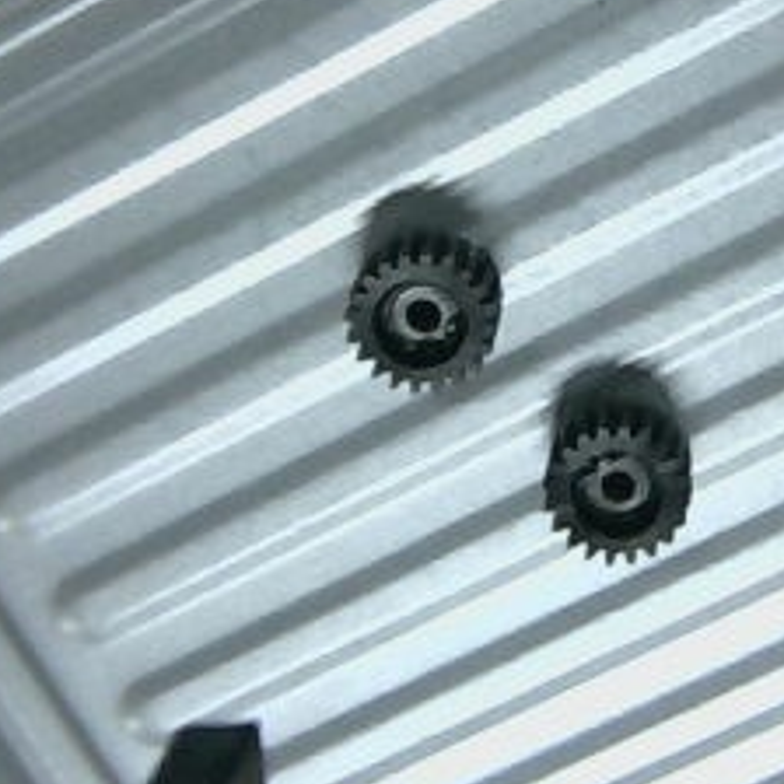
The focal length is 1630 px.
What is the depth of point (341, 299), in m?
0.239
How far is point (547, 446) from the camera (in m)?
0.244
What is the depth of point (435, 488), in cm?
24.6
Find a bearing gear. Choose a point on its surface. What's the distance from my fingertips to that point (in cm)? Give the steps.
Where the fingertips would meet: pixel (749, 754), depth ≈ 16.0 cm
Bearing gear: pixel (425, 299), depth ≈ 23.2 cm
Forward = object depth − fingertip depth = 23.2 − 16.0 = 7.2 cm
Right of the fingertips ≈ -4.1 cm
Down from the fingertips ≈ -3.9 cm
Total distance = √(forward² + right² + down²) = √(7.2² + (-4.1)² + (-3.9)²) = 9.2 cm
